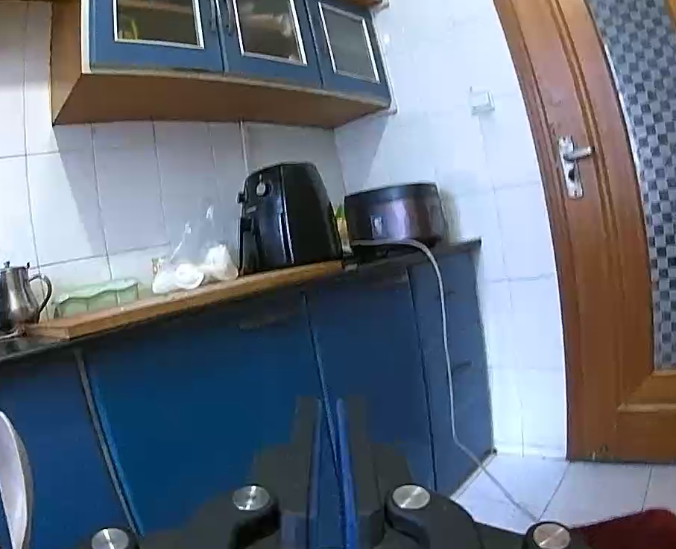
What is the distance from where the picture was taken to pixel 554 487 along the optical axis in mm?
1205

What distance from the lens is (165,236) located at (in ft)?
4.045

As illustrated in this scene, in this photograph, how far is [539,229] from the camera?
1.329 meters

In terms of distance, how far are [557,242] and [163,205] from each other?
3.816ft

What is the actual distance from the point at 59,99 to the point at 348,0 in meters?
1.060

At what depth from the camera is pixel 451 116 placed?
146.2 cm

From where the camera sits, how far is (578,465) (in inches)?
50.25

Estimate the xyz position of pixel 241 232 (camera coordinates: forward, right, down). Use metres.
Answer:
(1.156, -0.249, -0.110)

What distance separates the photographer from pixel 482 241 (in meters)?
1.467

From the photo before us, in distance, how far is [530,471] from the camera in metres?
1.333

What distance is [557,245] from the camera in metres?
1.266

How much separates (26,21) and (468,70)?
1.388m

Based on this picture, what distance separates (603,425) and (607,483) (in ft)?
0.626

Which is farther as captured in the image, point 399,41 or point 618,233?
point 399,41

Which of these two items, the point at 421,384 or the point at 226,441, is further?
the point at 421,384

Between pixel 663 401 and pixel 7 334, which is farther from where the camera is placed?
pixel 663 401

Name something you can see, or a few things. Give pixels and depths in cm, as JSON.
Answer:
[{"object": "spoon", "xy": [12, 492], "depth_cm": 13.7}]

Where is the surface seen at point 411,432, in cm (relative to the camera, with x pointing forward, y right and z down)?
(115.5, 19.8, 41.9)
